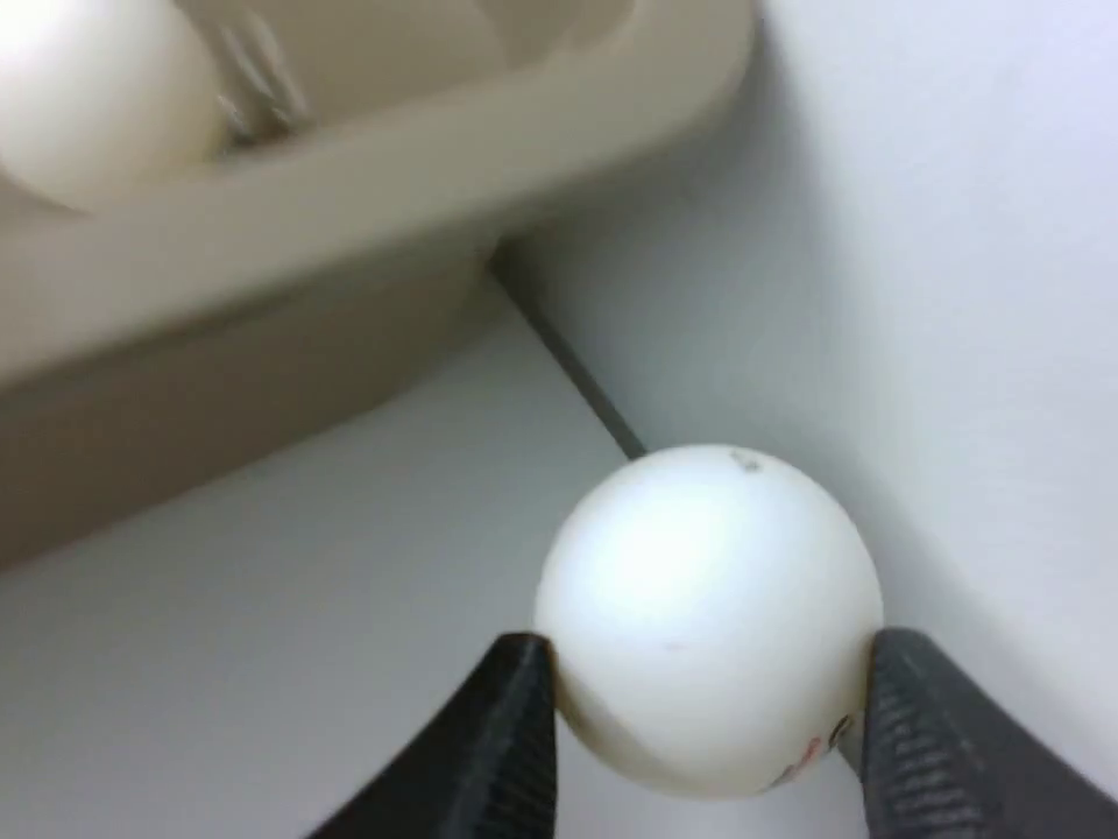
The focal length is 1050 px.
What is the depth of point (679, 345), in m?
0.199
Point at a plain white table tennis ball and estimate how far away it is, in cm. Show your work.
Pixel: (706, 615)
Endpoints: (667, 791), (746, 450)
Size in pixels = sqrt((746 - 667)^2 + (791 - 450)^2) = 350 px
True size ≈ 3.8 cm
Distance from the camera = focal length * true size / size in pixels = 1050 * 3.8 / 350 = 11.4 cm
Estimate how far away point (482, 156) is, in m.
0.106
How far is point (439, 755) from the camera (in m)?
0.089
